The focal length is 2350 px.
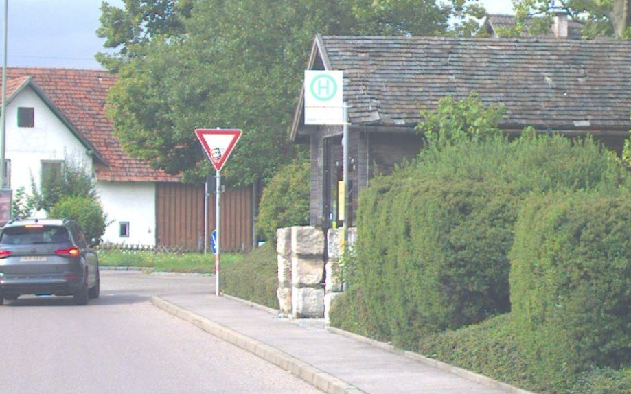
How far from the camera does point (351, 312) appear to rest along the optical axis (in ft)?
96.0

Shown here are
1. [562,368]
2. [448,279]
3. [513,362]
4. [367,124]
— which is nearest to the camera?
[562,368]

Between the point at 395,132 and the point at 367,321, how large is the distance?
281cm

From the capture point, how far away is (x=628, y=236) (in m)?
16.5

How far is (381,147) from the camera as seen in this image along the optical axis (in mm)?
29563

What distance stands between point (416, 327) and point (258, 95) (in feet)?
59.9

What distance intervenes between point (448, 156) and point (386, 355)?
2697 millimetres

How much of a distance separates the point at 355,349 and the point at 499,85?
21.5 feet

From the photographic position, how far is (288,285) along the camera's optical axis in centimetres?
3633

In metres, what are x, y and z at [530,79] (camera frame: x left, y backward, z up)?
(-2.82, -30.82, 1.52)

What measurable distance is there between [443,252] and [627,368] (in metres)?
5.93

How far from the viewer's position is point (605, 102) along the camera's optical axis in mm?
30369

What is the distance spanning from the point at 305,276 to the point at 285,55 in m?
10.4

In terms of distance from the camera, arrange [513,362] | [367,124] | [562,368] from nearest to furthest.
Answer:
[562,368]
[513,362]
[367,124]

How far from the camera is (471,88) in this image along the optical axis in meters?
30.4

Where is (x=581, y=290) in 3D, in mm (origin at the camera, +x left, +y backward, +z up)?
(-1897, -16716, -664)

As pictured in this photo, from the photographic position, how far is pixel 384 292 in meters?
25.7

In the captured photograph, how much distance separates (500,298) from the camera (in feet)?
71.6

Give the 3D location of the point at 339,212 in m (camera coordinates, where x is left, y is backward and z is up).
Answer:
(-0.35, -34.03, -0.23)

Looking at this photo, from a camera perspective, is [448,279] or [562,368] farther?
[448,279]

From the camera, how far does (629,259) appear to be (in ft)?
54.0

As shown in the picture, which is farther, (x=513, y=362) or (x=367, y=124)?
(x=367, y=124)
